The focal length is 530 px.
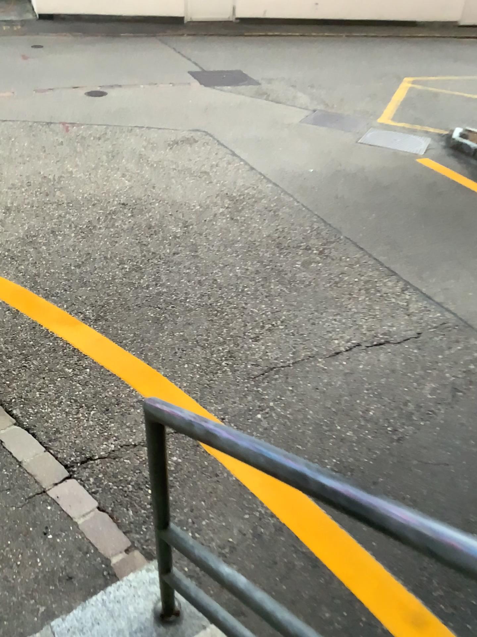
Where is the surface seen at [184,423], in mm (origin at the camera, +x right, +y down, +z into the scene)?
(-94, 195, 923)

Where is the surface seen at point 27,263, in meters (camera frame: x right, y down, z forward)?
(-1.35, -0.31, 3.37)

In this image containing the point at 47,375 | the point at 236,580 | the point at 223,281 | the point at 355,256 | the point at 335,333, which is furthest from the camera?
the point at 355,256

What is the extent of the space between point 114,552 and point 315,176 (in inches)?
144

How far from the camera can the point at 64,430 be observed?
7.50ft

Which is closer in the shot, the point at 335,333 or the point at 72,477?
the point at 72,477

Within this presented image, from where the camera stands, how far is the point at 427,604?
5.98 ft

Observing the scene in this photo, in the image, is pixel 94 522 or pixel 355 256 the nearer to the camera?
pixel 94 522

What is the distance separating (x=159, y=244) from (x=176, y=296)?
63cm

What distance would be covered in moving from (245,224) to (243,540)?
2479 mm

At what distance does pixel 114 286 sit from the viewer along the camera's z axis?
3.20 metres

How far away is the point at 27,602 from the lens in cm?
169

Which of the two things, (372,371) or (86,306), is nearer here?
(372,371)

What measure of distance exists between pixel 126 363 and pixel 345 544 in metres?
1.27

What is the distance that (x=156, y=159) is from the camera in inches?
191

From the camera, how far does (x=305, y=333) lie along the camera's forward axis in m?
2.89

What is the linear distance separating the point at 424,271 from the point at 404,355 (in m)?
0.94

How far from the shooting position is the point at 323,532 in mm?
1984

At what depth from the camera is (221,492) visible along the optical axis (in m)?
2.08

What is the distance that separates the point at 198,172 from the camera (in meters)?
4.65

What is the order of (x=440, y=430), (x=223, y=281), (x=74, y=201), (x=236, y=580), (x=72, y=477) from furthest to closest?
(x=74, y=201) → (x=223, y=281) → (x=440, y=430) → (x=72, y=477) → (x=236, y=580)

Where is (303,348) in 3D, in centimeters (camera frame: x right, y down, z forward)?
(35, 19, 279)

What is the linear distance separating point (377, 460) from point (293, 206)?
95.4 inches
